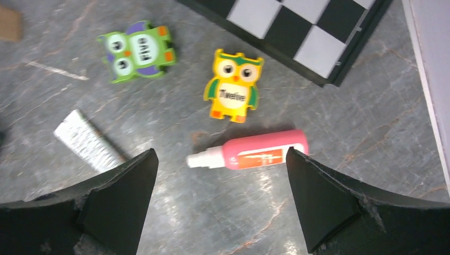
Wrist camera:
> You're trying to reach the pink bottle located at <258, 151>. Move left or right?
Right.
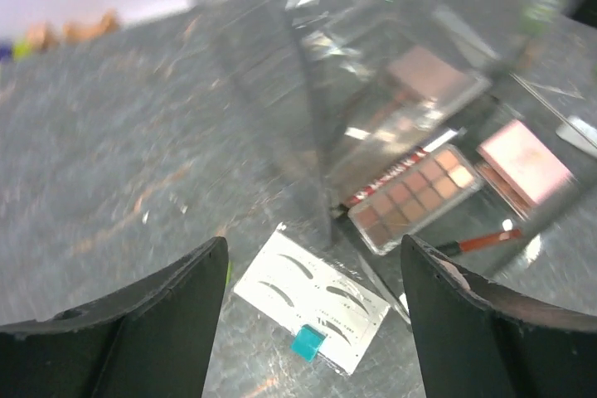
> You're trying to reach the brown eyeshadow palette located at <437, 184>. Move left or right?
Right.
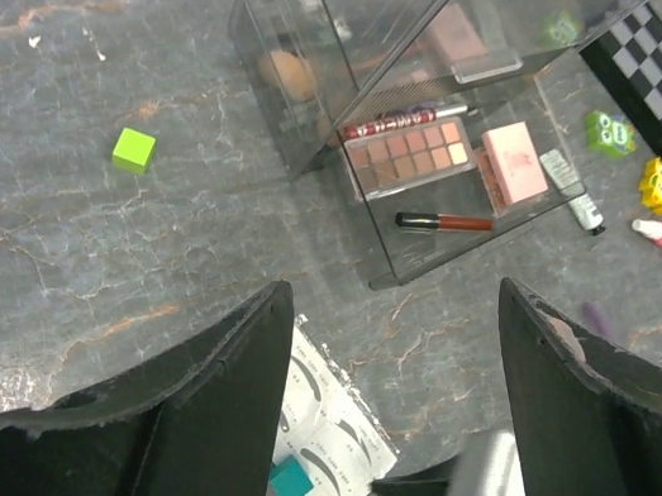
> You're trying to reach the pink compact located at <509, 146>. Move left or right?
Right.
